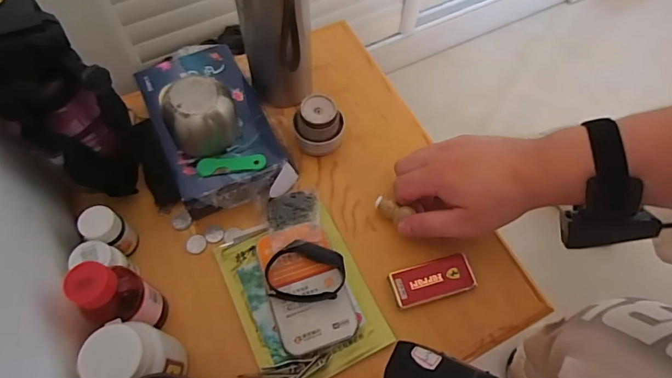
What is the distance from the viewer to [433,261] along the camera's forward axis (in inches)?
16.04

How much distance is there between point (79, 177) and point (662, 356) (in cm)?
52.5

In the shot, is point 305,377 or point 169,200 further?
point 169,200

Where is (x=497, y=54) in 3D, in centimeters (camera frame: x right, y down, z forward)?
(45.5, -37.8, 123.5)

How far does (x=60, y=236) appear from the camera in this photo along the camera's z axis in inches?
14.62

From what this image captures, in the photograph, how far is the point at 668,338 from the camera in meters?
0.380

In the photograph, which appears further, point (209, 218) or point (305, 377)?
point (209, 218)

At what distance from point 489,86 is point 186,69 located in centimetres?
98.5

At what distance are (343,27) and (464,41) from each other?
77.9cm

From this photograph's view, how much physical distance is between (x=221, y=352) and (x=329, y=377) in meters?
0.093

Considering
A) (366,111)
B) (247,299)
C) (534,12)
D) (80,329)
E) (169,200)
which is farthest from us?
(534,12)

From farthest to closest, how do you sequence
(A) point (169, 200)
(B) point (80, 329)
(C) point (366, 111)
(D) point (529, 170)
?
(C) point (366, 111), (A) point (169, 200), (D) point (529, 170), (B) point (80, 329)

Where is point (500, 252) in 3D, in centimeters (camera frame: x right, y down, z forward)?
(15.7, 6.0, 41.7)

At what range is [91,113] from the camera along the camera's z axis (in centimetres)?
36.0

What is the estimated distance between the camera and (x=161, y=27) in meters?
0.743

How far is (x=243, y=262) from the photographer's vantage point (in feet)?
1.332

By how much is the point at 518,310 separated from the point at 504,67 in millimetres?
999

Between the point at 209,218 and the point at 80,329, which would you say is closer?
the point at 80,329

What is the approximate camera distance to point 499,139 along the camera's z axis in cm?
38.4

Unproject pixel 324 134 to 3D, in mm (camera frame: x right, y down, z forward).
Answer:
(-11, -54, 434)

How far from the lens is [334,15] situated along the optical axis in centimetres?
93.1

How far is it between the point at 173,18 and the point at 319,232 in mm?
542

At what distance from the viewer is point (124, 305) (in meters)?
0.321
